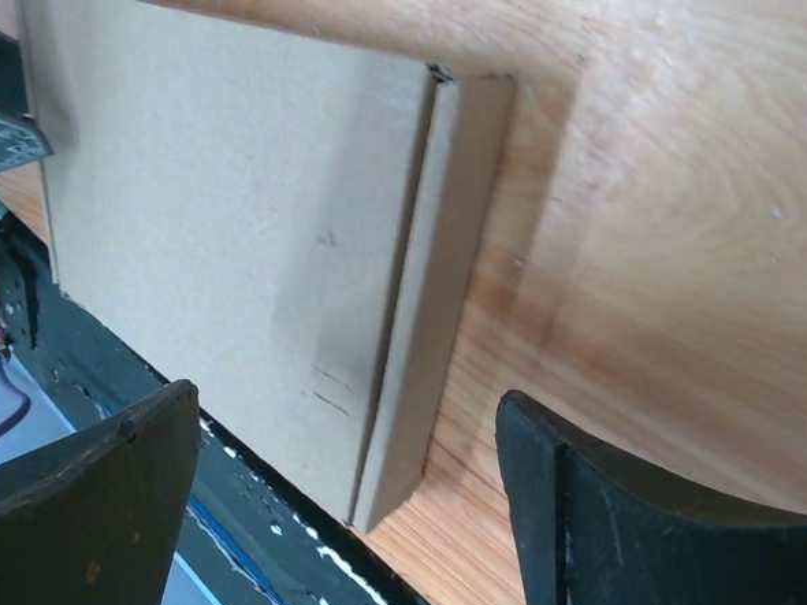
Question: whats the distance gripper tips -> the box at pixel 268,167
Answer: 0.06 m.

